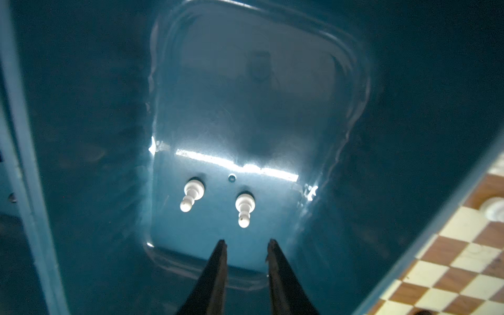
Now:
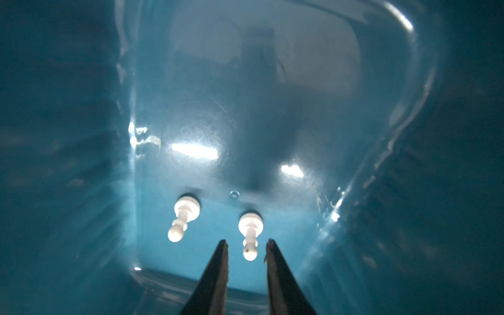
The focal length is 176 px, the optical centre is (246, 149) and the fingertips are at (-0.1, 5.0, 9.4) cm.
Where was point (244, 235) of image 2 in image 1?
[239, 210]
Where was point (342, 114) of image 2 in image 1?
[312, 112]
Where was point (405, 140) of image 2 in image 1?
[357, 131]
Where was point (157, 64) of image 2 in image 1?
[176, 77]
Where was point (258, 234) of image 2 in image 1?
[251, 210]
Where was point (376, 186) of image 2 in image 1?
[338, 169]
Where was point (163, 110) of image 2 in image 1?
[179, 110]
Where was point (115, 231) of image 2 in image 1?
[135, 210]
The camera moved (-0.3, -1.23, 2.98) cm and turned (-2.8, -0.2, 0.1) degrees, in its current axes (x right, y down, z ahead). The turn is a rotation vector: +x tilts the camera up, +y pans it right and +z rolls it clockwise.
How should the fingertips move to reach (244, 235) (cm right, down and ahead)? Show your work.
Same point in image 1: (239, 210)
Lens distortion: small
Corrected for the turn = (239, 210) rotated by (2.8, 0.2, -0.1) degrees = (240, 201)
Parallax in y = 201 - 235 = -34 px
Pixels from centre = 201 - 149 = 52 px
Depth = (focal length · move down - pixels from centre · move ahead) / parallax = (176 · (-1.23) - 52 · 2.98) / (-34) = (-216.48 - 154.96) / (-34) = -371.44 / (-34) = 10.9 cm
Right of the camera ≈ -0.1 cm
Down from the camera ≈ 5.0 cm
Offset = (right, down, depth) - fingertips = (-0.1, 5.0, 10.9) - (-0.1, 5.0, 9.4) = (0.0, 0.0, 1.5) cm
Between the fingers? maybe
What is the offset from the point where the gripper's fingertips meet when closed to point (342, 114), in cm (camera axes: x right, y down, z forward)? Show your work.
Same point in image 1: (312, 112)
Lens distortion: small
Corrected for the turn = (312, 112) rotated by (2.8, 0.2, -0.1) degrees = (313, 103)
Parallax in x = 313 - 342 = -29 px
Pixels from centre = 313 - 246 = 67 px
Depth = (focal length · move right - pixels from centre · move ahead) / parallax = (176 · (-0.3) - 67 · 2.98) / (-29) = (-52.8 - 199.66) / (-29) = -252.46 / (-29) = 8.7 cm
Right of the camera = (x - centre x) · depth / focal length = (342 - 246) · 8.7 / 176 = 4.7 cm
Down from the camera = (y - centre y) · depth / focal length = (114 - 149) · 8.7 / 176 = -1.7 cm
Offset = (right, down, depth) - fingertips = (4.7, -1.7, 8.7) - (-0.1, 5.0, 9.4) = (4.8, -6.7, -0.7) cm
Between the fingers? no
